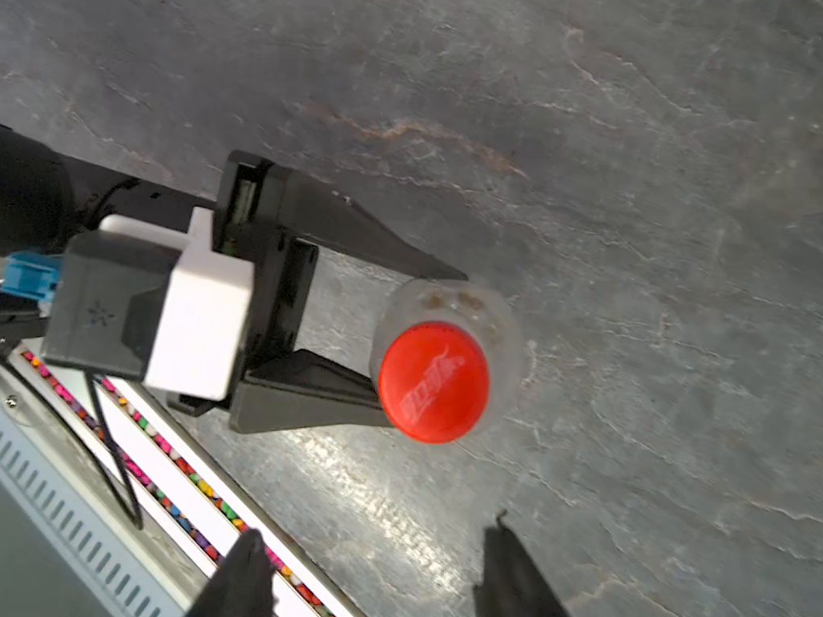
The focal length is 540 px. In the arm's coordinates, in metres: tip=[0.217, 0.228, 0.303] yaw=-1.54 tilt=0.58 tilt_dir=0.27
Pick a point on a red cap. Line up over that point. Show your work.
Red cap: at (433, 381)
Going straight down, the gripper lands at: (437, 375)
Offset right in the picture ≈ 0.009 m
Offset up in the picture ≈ 0.025 m
Picture right, in the arm's axes = (cos(yaw), sin(yaw)) = (cos(-1.54), sin(-1.54)) = (0.031, -1.000)
Picture up, in the arm's axes = (-sin(yaw), cos(yaw)) = (1.000, 0.031)
Move = offset right × picture right + offset up × picture up = 0.009 × (0.031, -1.000) + 0.025 × (1.000, 0.031) = (0.025, -0.008) m
Goal = tip + move = (0.217, 0.228) + (0.025, -0.008) = (0.242, 0.220) m
Length of the move = √(0.025² + (-0.008)²) = 0.026 m
Lined up before moving (within 0.02 m)? 0.026 ≥ 0.02, so no
